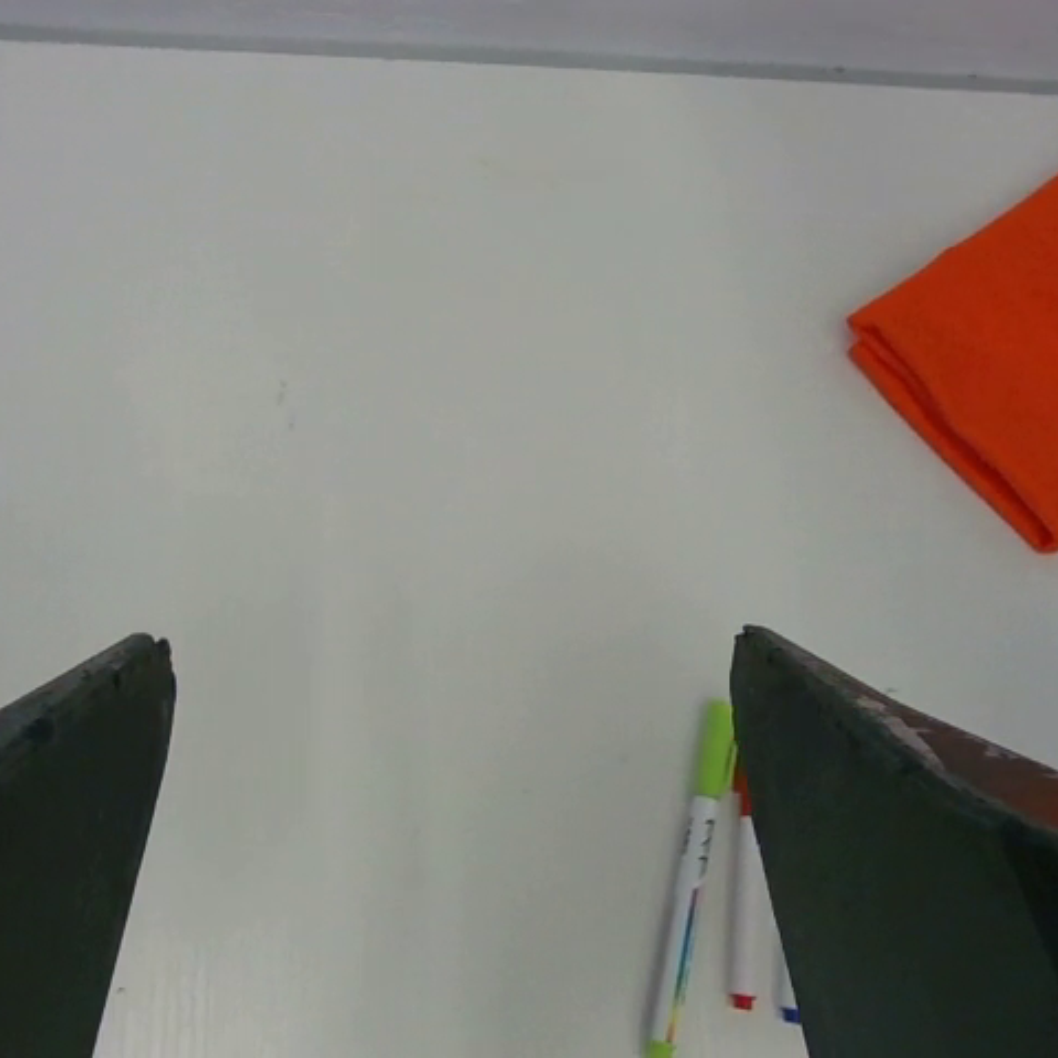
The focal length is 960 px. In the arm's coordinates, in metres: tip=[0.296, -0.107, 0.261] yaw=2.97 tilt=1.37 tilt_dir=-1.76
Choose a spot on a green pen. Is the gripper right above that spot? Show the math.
Green pen: at (671, 970)
Going straight down, the gripper lands at: (398, 876)
Error right in the picture ≈ 0.103 m
Error up in the picture ≈ -0.034 m
Picture right, in the arm's axes = (cos(yaw), sin(yaw)) = (cos(2.97), sin(2.97)) = (-0.985, 0.171)
Picture up, in the arm's axes = (-sin(yaw), cos(yaw)) = (-0.171, -0.985)
Move = error right · picture right + error up · picture up = 0.103 · (-0.985, 0.171) + (-0.034) · (-0.171, -0.985) = (-0.096, 0.051) m
Target = tip + move = (0.296, -0.107) + (-0.096, 0.051) = (0.200, -0.056) m
Length of the move = √((-0.096)² + 0.051²) = 0.109 m
Lined up (within 0.02 m)? 0.109 ≥ 0.02, so no
